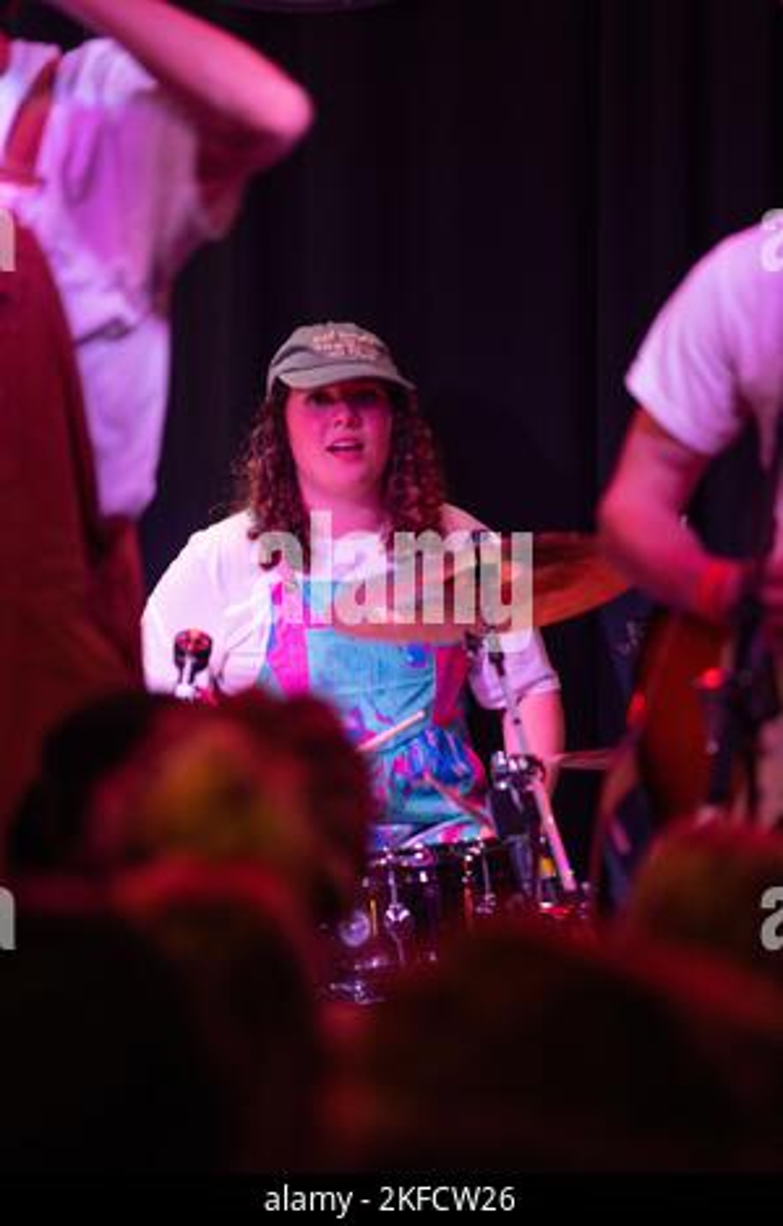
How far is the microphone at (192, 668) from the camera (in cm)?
516.0
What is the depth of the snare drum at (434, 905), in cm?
580.5
